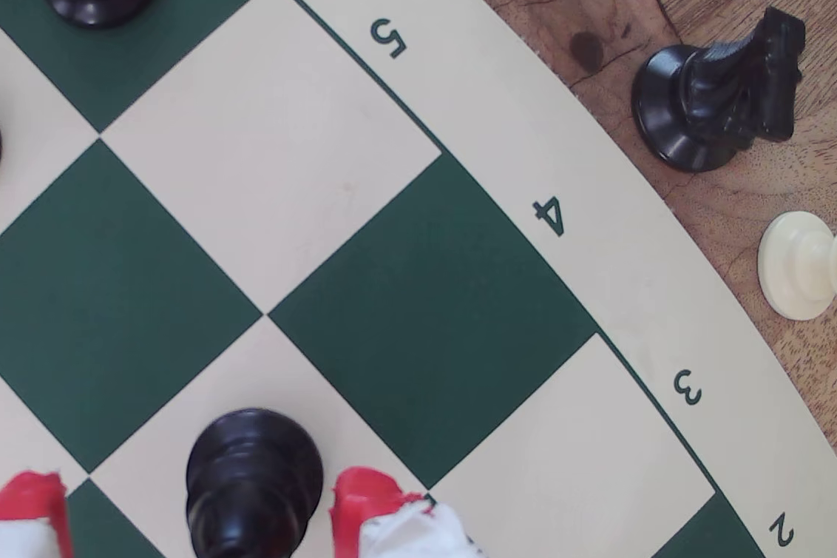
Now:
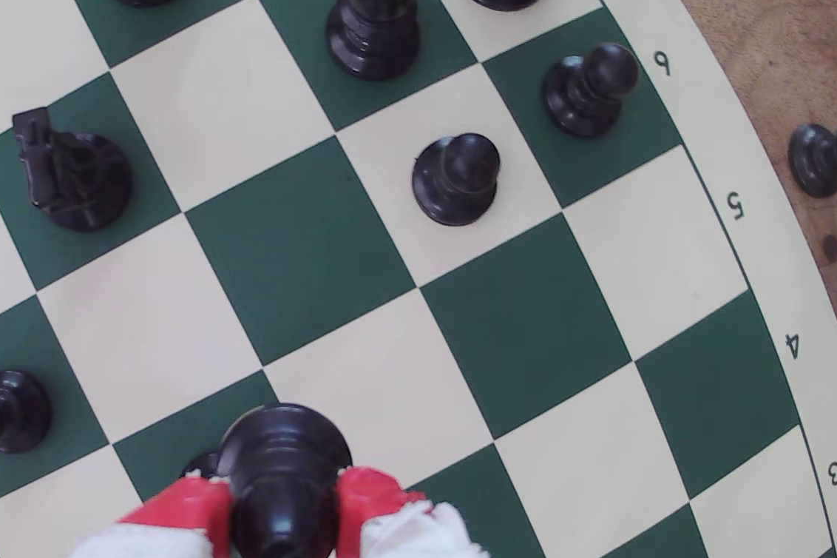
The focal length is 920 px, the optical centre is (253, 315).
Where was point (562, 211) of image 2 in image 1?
[100, 136]
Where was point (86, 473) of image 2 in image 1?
out of view
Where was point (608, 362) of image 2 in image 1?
[228, 327]
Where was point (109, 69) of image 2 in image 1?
out of view
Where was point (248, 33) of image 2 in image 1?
out of view
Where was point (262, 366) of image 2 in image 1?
out of view
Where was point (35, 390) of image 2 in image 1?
out of view
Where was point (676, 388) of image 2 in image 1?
[355, 334]
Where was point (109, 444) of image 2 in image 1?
out of view
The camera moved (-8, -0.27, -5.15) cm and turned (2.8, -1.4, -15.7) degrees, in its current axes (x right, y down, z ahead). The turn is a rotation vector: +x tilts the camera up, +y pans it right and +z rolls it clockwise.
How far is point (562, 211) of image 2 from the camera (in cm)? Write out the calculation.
Same point in image 1: (100, 136)
Lens distortion: too large to triangulate
Estimated depth ~ 19.0 cm
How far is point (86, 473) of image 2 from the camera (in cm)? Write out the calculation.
Same point in image 1: out of view, so can't triangulate
Estimated depth ~ 19.7 cm
